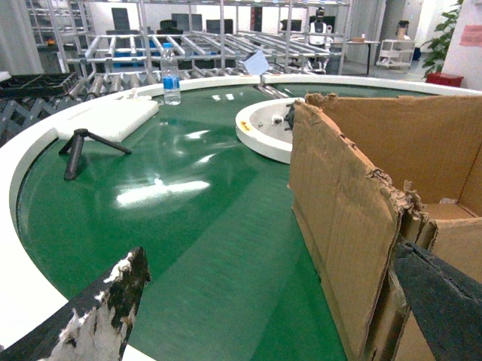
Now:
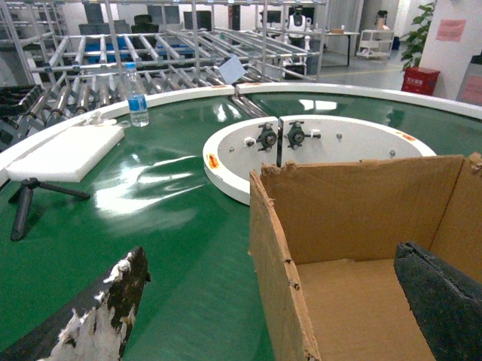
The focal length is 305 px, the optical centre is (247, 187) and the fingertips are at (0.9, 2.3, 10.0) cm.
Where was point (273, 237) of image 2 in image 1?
[325, 130]
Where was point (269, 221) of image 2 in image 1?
[320, 122]
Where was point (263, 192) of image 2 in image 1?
[311, 106]
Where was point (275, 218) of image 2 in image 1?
[326, 118]
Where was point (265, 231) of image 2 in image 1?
[313, 140]
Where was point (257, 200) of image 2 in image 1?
[304, 118]
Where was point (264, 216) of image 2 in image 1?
[312, 126]
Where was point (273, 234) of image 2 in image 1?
[325, 127]
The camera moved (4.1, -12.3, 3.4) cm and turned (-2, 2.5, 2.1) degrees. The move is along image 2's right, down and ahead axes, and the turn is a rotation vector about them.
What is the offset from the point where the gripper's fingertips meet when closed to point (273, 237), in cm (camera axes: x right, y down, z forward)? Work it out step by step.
Same point in image 1: (325, 130)
Lens distortion: small
Corrected for the turn = (325, 130) rotated by (2, -2.5, -2.1) degrees = (309, 117)
Disparity in y = 117 - 237 = -120 px
Pixels from centre = 117 - 187 = -70 px
Depth = (focal length * move down - pixels from centre * move ahead) / disparity = (305 * (-12.3) - (-70) * 3.4) / (-120) = (-3751.5 - (-238)) / (-120) = -3513.5 / (-120) = 29.3 cm
Right of the camera = (x - centre x) * depth / focal length = (273 - 247) * 29.3 / 305 = 2.5 cm
Down from the camera = (y - centre y) * depth / focal length = (237 - 187) * 29.3 / 305 = 4.8 cm
Offset = (right, down, depth) - fingertips = (2.5, 4.8, 29.3) - (0.9, 2.3, 10.0) = (1.6, 2.5, 19.3) cm
Would the fingertips close on that exact spot? no
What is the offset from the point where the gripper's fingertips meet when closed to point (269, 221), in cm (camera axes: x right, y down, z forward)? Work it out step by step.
Same point in image 1: (320, 122)
Lens distortion: small
Corrected for the turn = (320, 122) rotated by (2, -2.5, -2.1) degrees = (304, 109)
Disparity in y = 109 - 221 = -112 px
Pixels from centre = 109 - 187 = -78 px
Depth = (focal length * move down - pixels from centre * move ahead) / disparity = (305 * (-12.3) - (-78) * 3.4) / (-112) = (-3751.5 - (-265.2)) / (-112) = -3486.3 / (-112) = 31.1 cm
Right of the camera = (x - centre x) * depth / focal length = (269 - 247) * 31.1 / 305 = 2.2 cm
Down from the camera = (y - centre y) * depth / focal length = (221 - 187) * 31.1 / 305 = 3.5 cm
Offset = (right, down, depth) - fingertips = (2.2, 3.5, 31.1) - (0.9, 2.3, 10.0) = (1.3, 1.2, 21.1) cm
Would the fingertips close on that exact spot? no
